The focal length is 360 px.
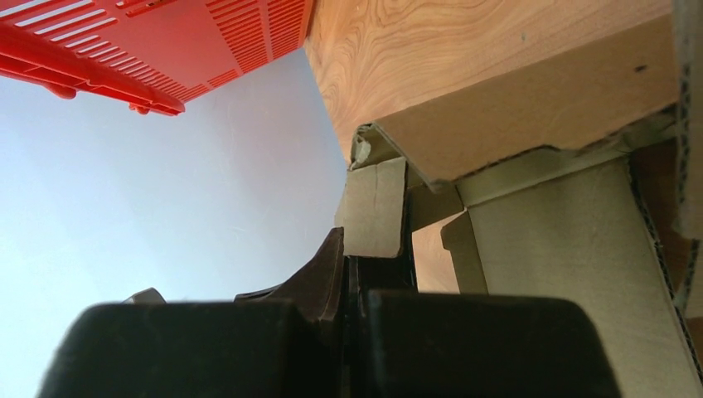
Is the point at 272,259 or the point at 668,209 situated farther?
the point at 272,259

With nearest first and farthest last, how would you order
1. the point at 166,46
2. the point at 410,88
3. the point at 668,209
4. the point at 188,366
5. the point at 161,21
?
the point at 188,366 → the point at 668,209 → the point at 410,88 → the point at 161,21 → the point at 166,46

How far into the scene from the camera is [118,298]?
2.202ft

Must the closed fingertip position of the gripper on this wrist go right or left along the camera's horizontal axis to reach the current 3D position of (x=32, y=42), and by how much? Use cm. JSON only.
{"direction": "left", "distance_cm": 18.2}

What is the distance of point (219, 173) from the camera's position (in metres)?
0.68

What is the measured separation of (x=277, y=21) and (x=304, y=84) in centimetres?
30.1

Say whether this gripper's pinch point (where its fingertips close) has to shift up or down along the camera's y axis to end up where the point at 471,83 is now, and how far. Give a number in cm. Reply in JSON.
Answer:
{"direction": "up", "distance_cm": 7.3}

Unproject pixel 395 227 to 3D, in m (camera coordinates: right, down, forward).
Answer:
(0.014, 0.009, 0.103)

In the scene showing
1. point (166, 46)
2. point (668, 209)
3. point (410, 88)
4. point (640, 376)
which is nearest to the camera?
point (668, 209)

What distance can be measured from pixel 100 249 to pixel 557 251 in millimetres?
753

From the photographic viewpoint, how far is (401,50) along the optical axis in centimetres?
23.5

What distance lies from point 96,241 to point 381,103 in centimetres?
62.3

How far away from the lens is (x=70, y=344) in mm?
32

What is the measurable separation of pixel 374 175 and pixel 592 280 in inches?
3.78

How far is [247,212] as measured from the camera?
2.271 feet

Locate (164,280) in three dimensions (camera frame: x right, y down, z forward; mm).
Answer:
(-353, 161, 681)

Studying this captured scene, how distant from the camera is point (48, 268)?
2.122 ft

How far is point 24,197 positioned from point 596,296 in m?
0.83

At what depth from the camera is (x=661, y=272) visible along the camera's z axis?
0.11 metres

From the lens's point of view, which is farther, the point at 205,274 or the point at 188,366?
the point at 205,274

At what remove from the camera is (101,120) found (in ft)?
2.09

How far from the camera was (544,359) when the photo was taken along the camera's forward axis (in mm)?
30

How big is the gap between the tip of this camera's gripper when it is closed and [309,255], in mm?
584

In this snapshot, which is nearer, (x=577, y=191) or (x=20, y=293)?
(x=577, y=191)

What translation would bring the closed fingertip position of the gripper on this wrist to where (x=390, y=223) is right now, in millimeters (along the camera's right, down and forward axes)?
(18, -10, -45)

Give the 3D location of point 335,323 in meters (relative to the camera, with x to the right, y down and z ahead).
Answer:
(-0.002, 0.024, 0.066)

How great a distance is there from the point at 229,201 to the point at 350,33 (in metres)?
0.45
